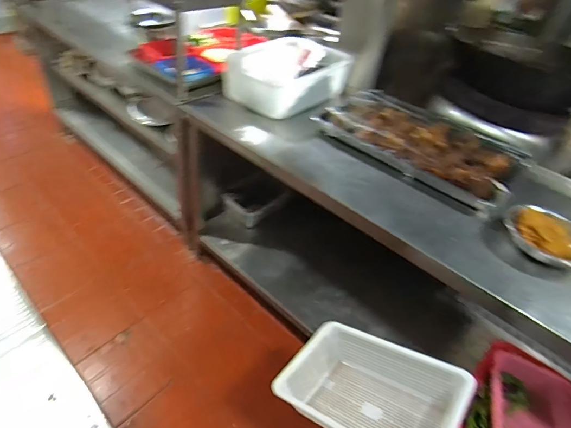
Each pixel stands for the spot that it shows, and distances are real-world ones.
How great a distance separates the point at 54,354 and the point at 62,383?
0.410 feet

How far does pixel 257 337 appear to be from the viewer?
1.575 meters

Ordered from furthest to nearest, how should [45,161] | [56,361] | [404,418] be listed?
1. [45,161]
2. [56,361]
3. [404,418]

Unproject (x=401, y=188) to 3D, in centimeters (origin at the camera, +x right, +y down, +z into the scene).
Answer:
(32.9, -7.3, 108.8)

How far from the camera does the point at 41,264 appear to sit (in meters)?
1.648

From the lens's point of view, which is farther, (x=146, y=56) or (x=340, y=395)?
(x=146, y=56)

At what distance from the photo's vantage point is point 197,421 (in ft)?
4.060

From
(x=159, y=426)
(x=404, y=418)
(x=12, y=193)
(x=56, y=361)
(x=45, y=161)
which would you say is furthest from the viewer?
(x=45, y=161)

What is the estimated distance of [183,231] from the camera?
1.737m

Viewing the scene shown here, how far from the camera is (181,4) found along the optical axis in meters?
1.065

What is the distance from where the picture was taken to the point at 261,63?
1.385 meters

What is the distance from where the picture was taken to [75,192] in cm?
206.1

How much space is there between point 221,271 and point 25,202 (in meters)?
1.222

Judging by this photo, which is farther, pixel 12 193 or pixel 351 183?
pixel 12 193

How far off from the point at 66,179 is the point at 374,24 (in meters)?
1.895

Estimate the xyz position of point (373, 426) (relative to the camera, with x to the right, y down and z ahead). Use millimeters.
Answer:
(163, 401, 711)

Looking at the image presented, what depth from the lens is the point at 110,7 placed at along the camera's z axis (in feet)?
7.124

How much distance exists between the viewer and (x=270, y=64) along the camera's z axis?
1386 millimetres

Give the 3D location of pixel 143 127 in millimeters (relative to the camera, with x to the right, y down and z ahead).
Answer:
(-694, -426, 1731)

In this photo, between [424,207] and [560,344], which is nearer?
[560,344]

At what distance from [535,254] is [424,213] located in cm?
26.0

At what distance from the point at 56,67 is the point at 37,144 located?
0.586m

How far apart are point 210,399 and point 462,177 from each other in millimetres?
1101
